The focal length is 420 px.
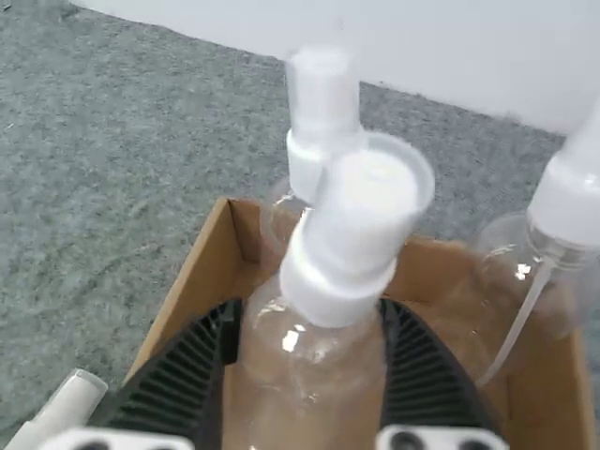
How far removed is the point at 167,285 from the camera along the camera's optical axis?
0.23m

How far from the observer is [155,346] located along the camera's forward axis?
0.15 m

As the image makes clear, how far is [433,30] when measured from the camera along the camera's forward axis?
0.31m

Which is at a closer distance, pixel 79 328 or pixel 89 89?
pixel 79 328

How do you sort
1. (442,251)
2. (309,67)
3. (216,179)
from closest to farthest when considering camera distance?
(309,67) → (442,251) → (216,179)

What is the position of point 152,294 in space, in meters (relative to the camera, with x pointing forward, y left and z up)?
(0.225, 0.083, -0.037)

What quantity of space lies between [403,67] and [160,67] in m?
0.20

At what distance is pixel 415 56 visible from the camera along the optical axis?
1.088ft

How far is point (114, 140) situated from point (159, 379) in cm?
25.3

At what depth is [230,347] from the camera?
0.357 ft

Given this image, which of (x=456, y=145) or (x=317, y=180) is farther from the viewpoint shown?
(x=456, y=145)

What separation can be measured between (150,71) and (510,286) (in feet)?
1.05

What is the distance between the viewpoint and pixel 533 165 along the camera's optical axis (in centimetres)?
31.1

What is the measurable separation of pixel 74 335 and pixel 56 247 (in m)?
0.06

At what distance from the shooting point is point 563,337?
168mm

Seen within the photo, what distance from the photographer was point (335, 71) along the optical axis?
0.338 feet

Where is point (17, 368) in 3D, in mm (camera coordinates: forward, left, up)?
(198, 136, -67)
